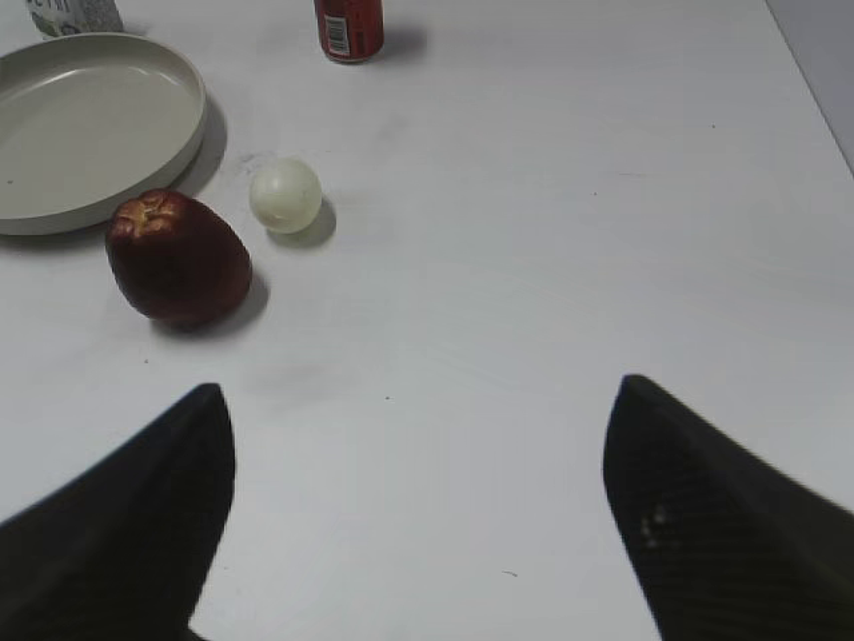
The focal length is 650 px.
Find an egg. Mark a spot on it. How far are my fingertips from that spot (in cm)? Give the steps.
Where the fingertips would meet: at (423, 433), depth ≈ 12.1 cm
Egg: at (286, 195), depth ≈ 40.3 cm
Ahead = object depth - fingertip depth = 40.3 - 12.1 = 28.2 cm
Right of the fingertips ≈ -8.7 cm
Down from the fingertips ≈ -8.7 cm
Total distance = √(ahead² + right² + down²) = √(28.2² + (-8.7)² + (-8.7)²) = 30.8 cm
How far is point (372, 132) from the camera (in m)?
0.498
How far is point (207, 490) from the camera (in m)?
0.107
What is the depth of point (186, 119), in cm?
50.2
